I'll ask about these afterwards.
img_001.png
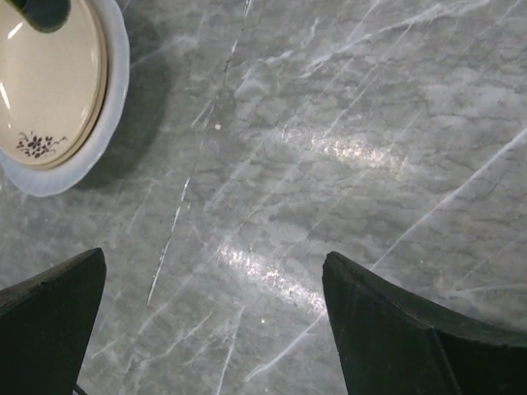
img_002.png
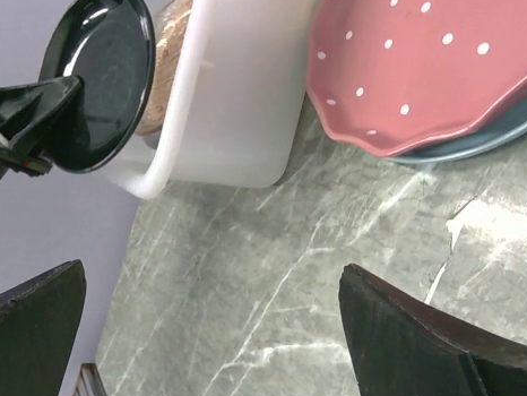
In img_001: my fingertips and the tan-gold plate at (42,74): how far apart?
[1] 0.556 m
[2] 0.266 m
2
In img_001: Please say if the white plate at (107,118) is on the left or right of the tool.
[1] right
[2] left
2
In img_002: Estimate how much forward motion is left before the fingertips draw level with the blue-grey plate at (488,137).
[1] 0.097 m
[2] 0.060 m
1
